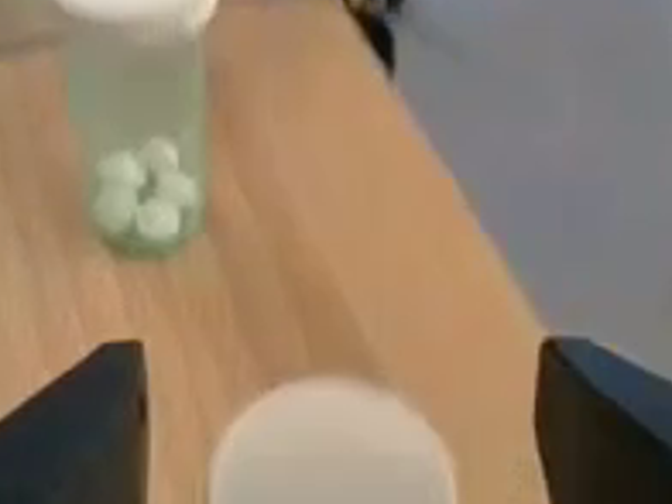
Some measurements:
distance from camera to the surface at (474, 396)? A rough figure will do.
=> about 19 centimeters
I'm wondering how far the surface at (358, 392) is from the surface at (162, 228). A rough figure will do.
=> about 9 centimeters
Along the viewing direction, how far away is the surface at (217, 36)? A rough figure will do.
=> about 23 centimeters
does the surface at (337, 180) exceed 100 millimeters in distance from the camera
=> yes
